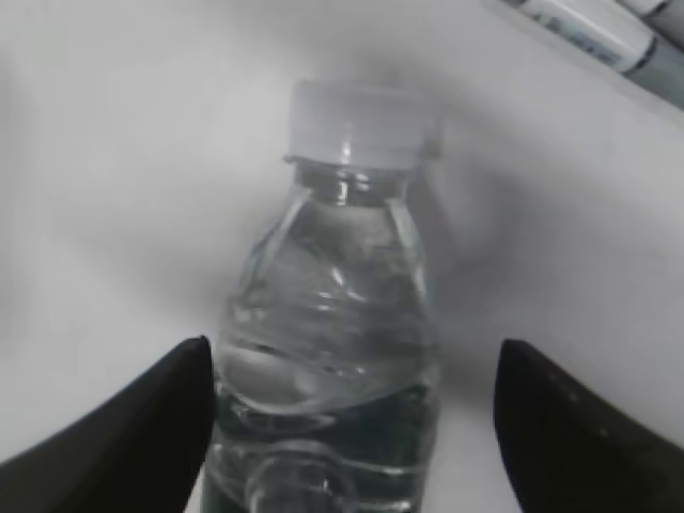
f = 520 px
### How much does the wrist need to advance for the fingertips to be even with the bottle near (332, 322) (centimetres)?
2.2 centimetres ahead.

